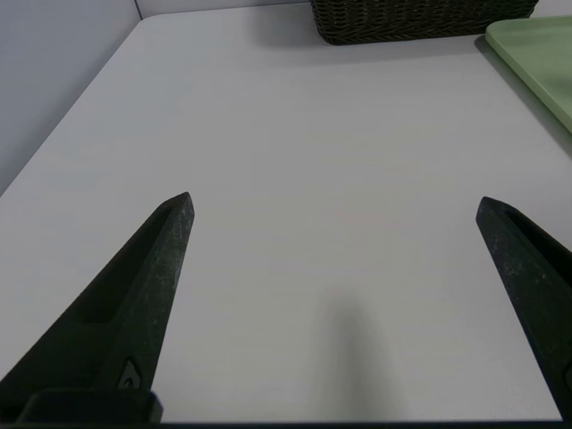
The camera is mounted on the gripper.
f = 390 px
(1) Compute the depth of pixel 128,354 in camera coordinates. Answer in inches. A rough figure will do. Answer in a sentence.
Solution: The depth is 3 inches.
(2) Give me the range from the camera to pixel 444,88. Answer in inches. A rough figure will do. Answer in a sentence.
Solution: The camera is 14 inches from pixel 444,88.
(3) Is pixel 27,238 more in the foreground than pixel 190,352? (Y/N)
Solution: N
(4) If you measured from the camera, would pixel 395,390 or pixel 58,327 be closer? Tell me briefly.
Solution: Pixel 58,327.
